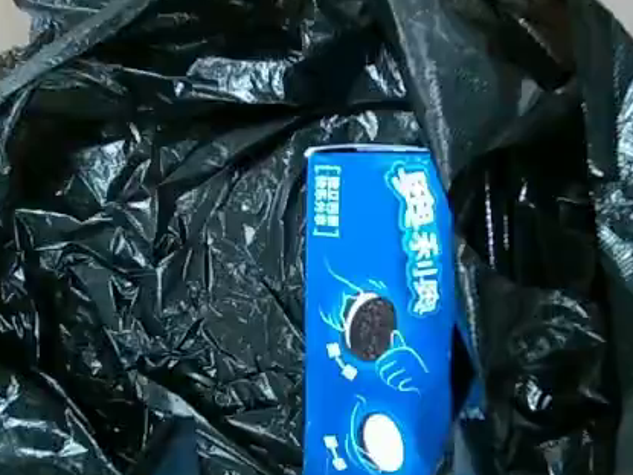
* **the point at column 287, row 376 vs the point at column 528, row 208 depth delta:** 119 mm
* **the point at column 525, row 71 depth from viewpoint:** 156 mm
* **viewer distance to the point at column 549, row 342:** 153 mm
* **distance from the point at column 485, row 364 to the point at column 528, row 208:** 44 mm
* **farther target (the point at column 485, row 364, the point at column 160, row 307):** the point at column 160, row 307
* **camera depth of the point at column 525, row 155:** 157 mm
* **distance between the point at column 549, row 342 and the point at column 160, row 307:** 200 mm
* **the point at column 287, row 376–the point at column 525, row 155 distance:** 163 mm
